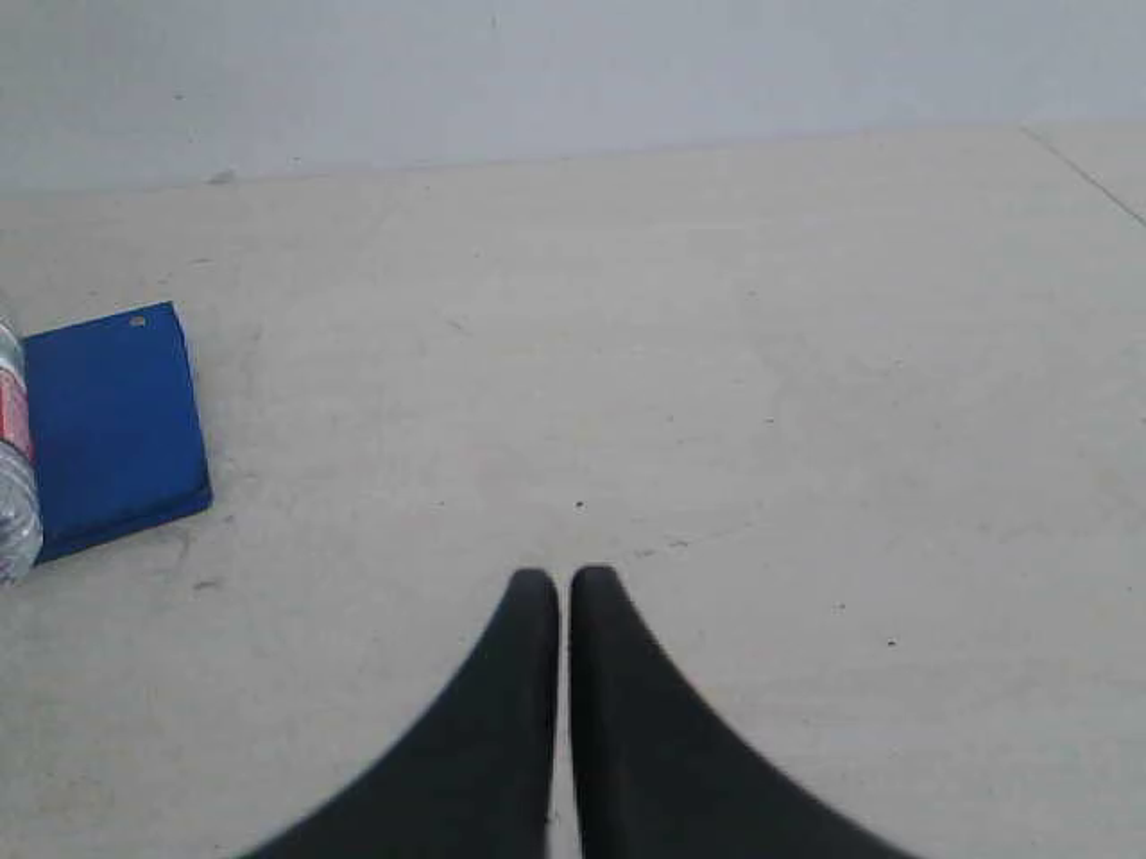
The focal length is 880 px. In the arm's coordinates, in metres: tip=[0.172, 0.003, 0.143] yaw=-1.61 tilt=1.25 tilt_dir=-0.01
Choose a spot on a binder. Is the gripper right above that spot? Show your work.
Binder: pixel (106, 430)
Going straight down, the gripper lands: below the picture
Offset right in the picture ≈ -0.220 m
Offset up in the picture ≈ 0.236 m
Picture right, in the arm's axes = (cos(yaw), sin(yaw)) = (cos(-1.61), sin(-1.61)) = (-0.039, -0.999)
Picture up, in the arm's axes = (-sin(yaw), cos(yaw)) = (0.999, -0.039)
Move = offset right × picture right + offset up × picture up = -0.220 × (-0.039, -0.999) + 0.236 × (0.999, -0.039) = (0.244, 0.211) m
New position = tip + move = (0.172, 0.003) + (0.244, 0.211) = (0.416, 0.214) m
Distance to move = √(0.244² + 0.211²) = 0.323 m
Lined up (within 0.02 m)? 0.323 ≥ 0.02, so no
